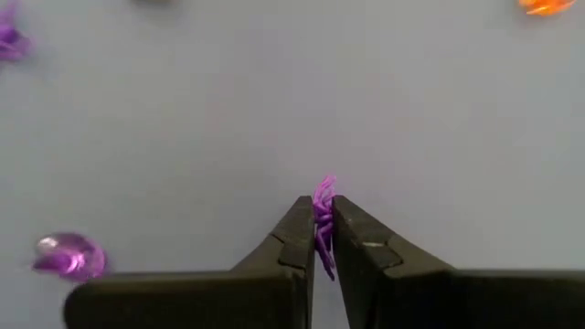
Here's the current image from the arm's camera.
distance camera the point at (301, 228)
=> 0.078 meters
Please give distance of the point at (501, 225) from the point at (325, 199).
=> 0.088 meters
How far is the point at (501, 225) from me, looking through this camera?
=> 0.136 meters
Find the distance between the point at (300, 100) and the point at (301, 228).
=> 0.070 meters
What distance is the point at (138, 112) from the camera at?
=> 0.120 meters
Compute the norm of the vector from the point at (328, 137) to the point at (138, 112).
=> 0.080 meters
If I'm looking through this camera, how far away is the point at (300, 100)?
=> 0.132 meters
Give me the range from the camera to the point at (328, 137).
=> 0.130 meters
